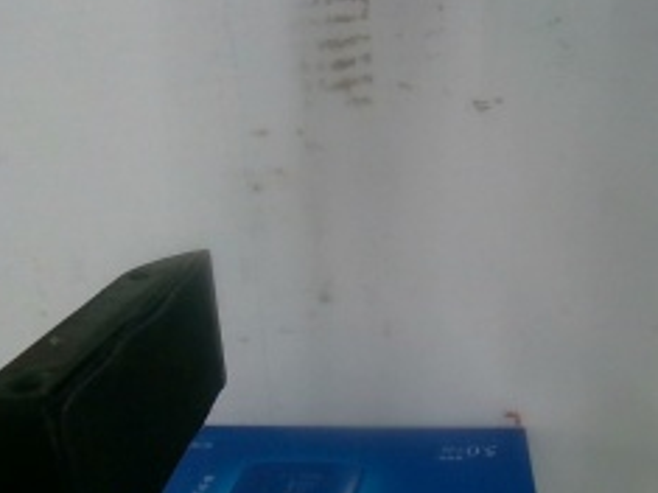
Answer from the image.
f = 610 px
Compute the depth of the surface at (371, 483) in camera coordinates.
Approximately 12.7 inches.
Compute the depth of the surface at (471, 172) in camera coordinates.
Approximately 13.3 inches.
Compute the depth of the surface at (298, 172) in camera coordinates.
Approximately 14.1 inches.
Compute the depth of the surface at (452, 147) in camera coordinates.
Approximately 13.2 inches.
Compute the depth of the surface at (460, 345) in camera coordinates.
Approximately 14.2 inches.
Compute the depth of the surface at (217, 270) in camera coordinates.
Approximately 15.1 inches.
